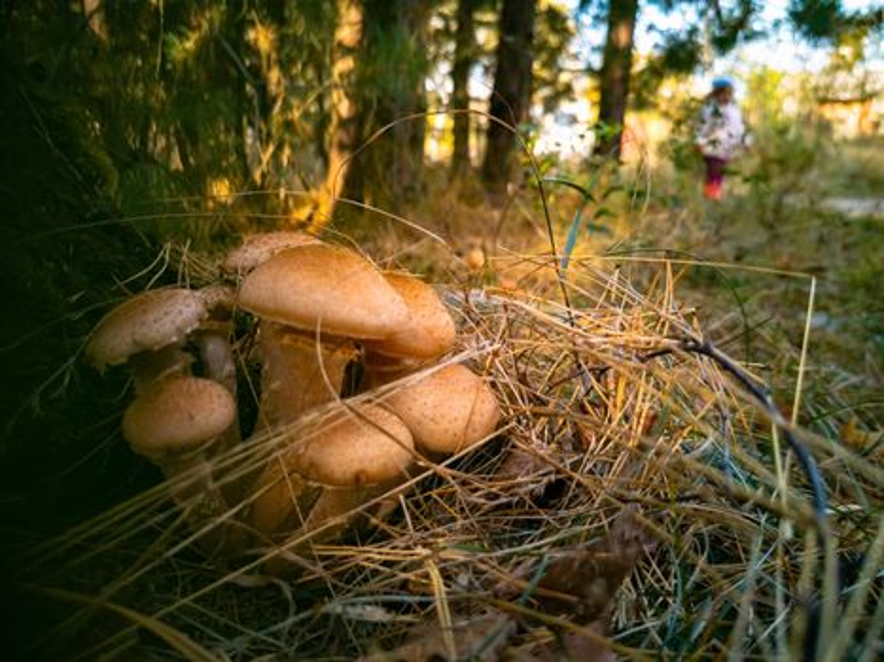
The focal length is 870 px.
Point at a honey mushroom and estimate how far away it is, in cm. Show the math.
Position in the image: (173, 379)
Edges: (156, 290), (212, 545)
Size in pixels = √((212 - 156)² + (545 - 290)²) = 261 px
Physical size ≈ 9.5 cm
Distance from the camera = focal length × physical size / size in pixels = 870 × 9.5 / 261 = 31.7 cm
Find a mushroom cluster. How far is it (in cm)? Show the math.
Position in the image: (292, 388)
Edges: (95, 365), (481, 381)
Size in pixels = √((481 - 95)² + (381 - 365)²) = 386 px
Physical size ≈ 14.6 cm
Distance from the camera = focal length × physical size / size in pixels = 870 × 14.6 / 386 = 32.9 cm
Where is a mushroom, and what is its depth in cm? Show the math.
Position in the image: (313, 316)
Edges: (264, 424), (349, 250)
Size in pixels = √((349 - 264)² + (424 - 250)²) = 194 px
Physical size ≈ 7.0 cm
Distance from the camera = focal length × physical size / size in pixels = 870 × 7.0 / 194 = 31.4 cm
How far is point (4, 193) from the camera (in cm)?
32.0
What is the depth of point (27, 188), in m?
0.329
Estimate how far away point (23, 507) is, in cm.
30.0
